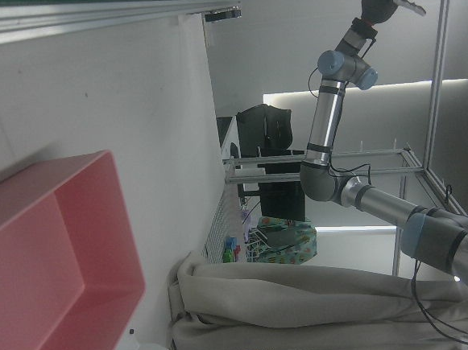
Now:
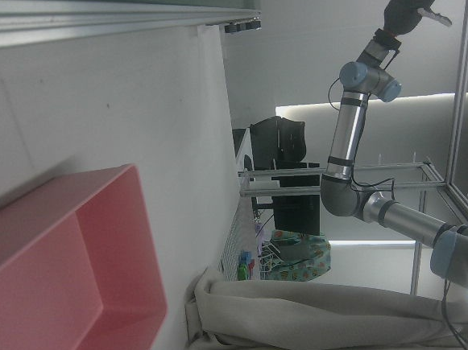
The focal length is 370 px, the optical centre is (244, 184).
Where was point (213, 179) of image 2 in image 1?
[197, 167]
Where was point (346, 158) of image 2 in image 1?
[324, 144]
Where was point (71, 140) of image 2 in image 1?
[49, 128]
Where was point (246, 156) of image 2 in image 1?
[232, 144]
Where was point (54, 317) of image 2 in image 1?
[37, 293]
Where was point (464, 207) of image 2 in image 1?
[439, 191]
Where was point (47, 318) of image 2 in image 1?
[30, 294]
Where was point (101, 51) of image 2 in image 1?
[78, 43]
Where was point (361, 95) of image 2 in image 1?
[338, 83]
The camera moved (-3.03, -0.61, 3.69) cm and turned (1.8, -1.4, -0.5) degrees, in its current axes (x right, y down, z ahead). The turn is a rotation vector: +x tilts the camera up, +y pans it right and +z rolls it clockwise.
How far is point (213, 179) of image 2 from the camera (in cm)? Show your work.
In image 1: (197, 167)
Lens distortion: small
Corrected for the turn = (197, 167) rotated by (-1.8, 1.4, 0.5) degrees = (206, 178)
Parallax in x = 206 - 213 = -7 px, too small to triangulate
Depth ≈ 129.5 cm
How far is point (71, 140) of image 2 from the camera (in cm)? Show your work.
In image 1: (49, 128)
Lens distortion: small
Corrected for the turn = (49, 128) rotated by (-1.8, 1.4, 0.5) degrees = (62, 139)
Parallax in x = 62 - 71 = -9 px, too small to triangulate
Depth ≈ 51.3 cm
